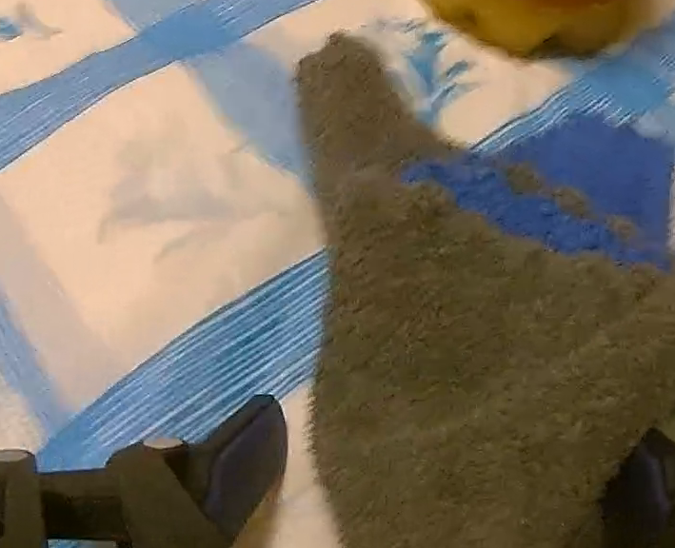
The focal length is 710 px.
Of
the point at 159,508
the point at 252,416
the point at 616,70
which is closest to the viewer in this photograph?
the point at 159,508

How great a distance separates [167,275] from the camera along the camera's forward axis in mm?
188

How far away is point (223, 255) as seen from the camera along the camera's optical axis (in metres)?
0.19

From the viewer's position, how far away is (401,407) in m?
0.15

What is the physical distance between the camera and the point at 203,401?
0.17m

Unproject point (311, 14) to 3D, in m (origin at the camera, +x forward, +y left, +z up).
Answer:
(0.243, 0.011, 0.092)

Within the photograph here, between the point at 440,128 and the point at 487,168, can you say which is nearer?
the point at 487,168

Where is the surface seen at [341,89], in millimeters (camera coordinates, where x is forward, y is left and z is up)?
(215, 0, 57)

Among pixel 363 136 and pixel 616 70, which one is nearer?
pixel 363 136

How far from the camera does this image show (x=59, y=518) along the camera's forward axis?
0.301 ft

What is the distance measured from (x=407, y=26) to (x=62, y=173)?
0.13 meters

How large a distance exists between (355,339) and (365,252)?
0.86 inches

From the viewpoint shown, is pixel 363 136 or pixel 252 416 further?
pixel 363 136

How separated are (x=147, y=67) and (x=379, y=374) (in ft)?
0.44

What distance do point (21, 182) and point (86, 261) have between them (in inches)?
1.49

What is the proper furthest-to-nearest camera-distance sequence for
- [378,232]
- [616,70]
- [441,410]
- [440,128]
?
[616,70] → [440,128] → [378,232] → [441,410]

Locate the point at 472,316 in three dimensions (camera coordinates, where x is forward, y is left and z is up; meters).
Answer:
(0.160, -0.031, -0.010)

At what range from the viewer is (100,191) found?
20.0 cm

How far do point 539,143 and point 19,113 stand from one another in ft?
0.56

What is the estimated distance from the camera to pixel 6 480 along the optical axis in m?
0.09

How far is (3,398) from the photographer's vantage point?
167mm

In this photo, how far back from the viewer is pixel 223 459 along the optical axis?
0.11 metres

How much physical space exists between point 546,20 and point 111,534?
213mm
